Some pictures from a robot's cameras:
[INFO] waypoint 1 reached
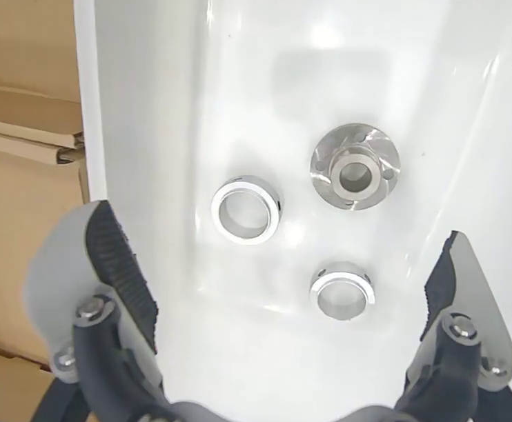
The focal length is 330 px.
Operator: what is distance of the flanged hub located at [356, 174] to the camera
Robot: Around 19.5 centimeters
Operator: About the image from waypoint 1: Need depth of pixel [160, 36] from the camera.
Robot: Around 20.8 centimeters
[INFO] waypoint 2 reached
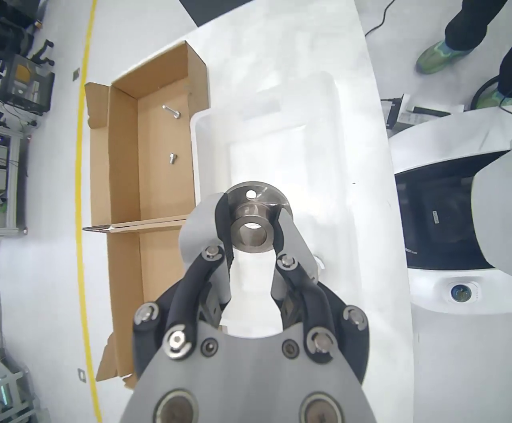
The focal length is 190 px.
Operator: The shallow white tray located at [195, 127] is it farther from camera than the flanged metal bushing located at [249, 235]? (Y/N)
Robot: Y
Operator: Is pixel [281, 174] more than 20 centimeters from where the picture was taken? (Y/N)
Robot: Y
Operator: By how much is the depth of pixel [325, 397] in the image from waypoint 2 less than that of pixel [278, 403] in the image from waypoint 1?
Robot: 27.2 centimeters
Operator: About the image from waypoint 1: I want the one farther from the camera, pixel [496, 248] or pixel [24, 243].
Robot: Pixel [24, 243]
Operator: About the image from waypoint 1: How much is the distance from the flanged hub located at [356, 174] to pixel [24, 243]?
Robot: Around 30.2 centimeters
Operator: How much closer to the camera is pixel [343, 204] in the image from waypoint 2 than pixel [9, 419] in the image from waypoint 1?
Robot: 4.8 centimeters
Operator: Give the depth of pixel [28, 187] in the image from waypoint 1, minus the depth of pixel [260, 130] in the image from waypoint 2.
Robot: -5.8 centimeters
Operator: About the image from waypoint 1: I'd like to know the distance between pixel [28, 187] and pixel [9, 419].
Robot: Around 25.1 centimeters
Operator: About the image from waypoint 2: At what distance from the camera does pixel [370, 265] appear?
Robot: Around 27.2 centimeters
